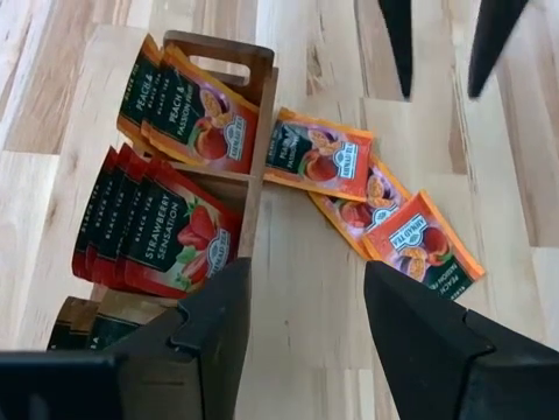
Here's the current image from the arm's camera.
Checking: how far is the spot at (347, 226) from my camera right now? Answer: About 270 millimetres.
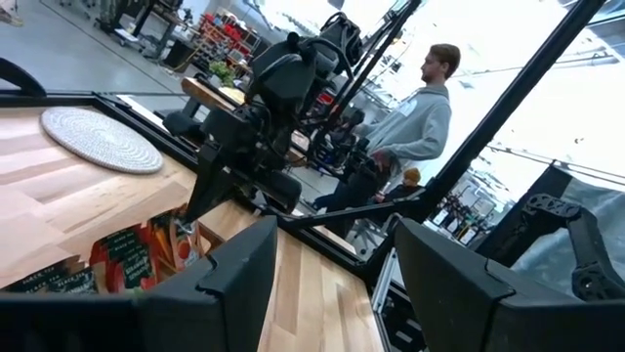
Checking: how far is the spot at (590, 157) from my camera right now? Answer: About 3190 millimetres.
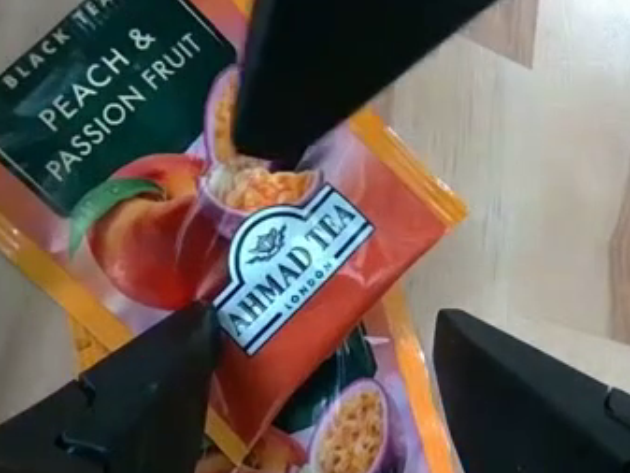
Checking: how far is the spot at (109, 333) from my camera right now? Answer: About 88 millimetres.
